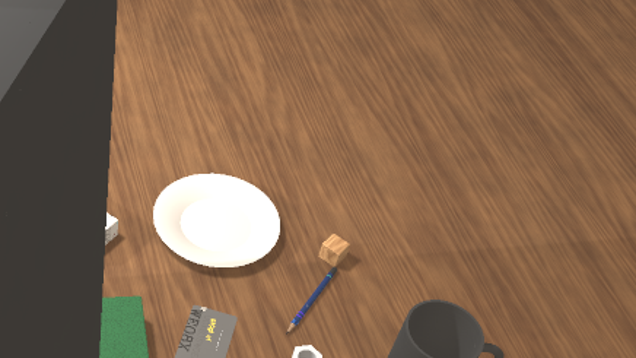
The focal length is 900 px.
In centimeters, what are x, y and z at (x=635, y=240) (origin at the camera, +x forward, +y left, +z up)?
(127.8, -42.8, -8.5)

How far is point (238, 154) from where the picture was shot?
124.0 centimetres

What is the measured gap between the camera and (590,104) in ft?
4.881

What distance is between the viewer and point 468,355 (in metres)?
0.979

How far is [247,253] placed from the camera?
1098mm

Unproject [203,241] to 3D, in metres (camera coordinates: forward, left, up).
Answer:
(1.107, 0.141, -0.077)

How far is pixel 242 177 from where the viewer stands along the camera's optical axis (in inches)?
47.60

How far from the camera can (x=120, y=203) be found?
1.129m

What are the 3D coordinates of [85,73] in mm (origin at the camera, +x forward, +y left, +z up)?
(534, 139, 63)

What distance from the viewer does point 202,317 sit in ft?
3.370

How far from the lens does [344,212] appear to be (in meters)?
1.201

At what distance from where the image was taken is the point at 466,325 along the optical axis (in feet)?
3.211
